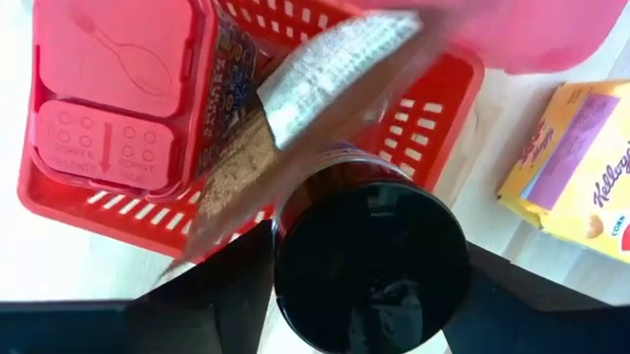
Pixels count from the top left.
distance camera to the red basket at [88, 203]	0.133 m
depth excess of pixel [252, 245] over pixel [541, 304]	0.028 m
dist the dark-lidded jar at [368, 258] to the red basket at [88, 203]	0.124 m
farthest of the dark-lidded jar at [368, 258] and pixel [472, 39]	pixel [472, 39]
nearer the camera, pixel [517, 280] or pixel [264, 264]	pixel [517, 280]
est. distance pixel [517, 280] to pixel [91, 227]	0.145 m
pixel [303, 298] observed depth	0.073 m
